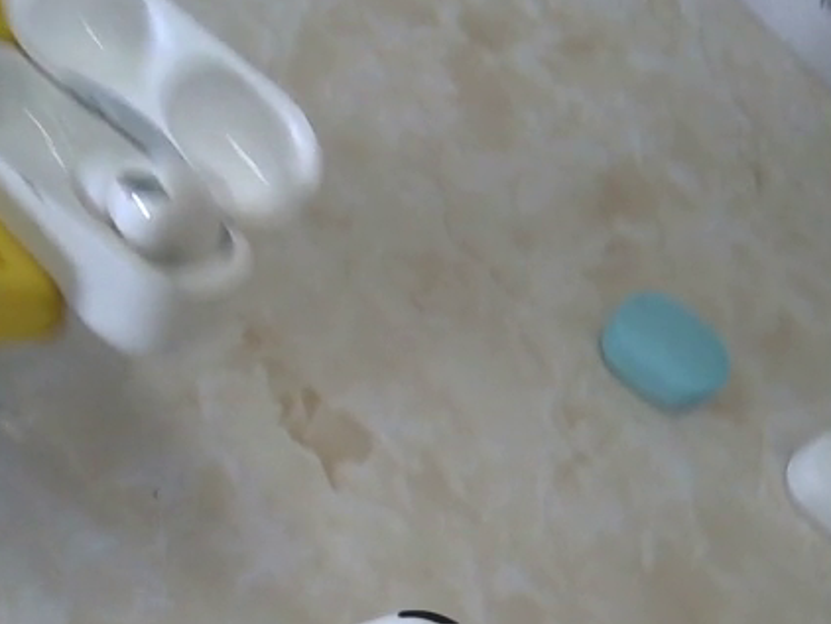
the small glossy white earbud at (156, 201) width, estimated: 0.6 inches.
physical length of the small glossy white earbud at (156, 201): 0.8 inches.
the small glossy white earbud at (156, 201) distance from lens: 4.5 inches.
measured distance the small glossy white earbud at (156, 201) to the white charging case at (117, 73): 1.2 inches.
